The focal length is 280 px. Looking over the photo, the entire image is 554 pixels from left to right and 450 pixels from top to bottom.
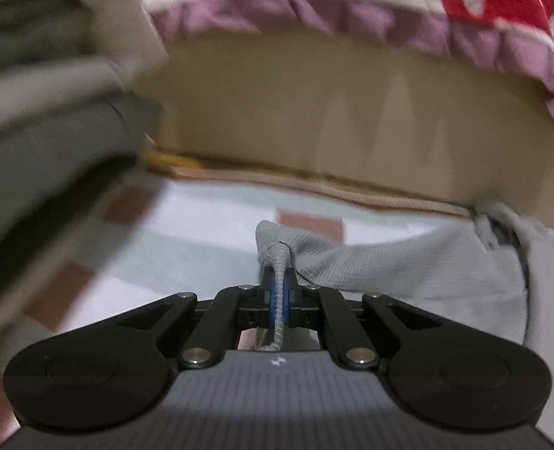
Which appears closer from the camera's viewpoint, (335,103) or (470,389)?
(470,389)

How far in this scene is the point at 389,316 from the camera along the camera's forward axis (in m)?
0.08

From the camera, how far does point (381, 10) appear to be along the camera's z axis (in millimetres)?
215

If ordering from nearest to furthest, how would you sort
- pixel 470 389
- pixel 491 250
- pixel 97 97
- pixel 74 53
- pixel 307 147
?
pixel 470 389 → pixel 74 53 → pixel 97 97 → pixel 491 250 → pixel 307 147

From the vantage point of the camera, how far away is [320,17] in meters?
0.23

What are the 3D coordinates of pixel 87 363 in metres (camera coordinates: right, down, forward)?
(-0.045, 0.034, 0.050)

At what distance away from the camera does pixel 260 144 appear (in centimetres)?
35.5

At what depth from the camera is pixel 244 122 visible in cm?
34.1

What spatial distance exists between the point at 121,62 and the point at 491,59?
385 millimetres

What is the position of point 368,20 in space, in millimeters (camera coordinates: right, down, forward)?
(96, -212, 225)

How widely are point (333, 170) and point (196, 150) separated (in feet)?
0.63

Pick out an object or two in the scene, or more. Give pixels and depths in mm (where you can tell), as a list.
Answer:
- grey knit garment (404, 265)
- checked mat (198, 232): 253 mm

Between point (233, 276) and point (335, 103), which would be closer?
point (233, 276)

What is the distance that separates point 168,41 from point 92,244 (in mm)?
260

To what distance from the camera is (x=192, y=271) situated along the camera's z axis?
0.22m

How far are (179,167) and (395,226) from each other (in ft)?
0.88

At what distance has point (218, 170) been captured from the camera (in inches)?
13.49

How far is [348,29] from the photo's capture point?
9.39 inches
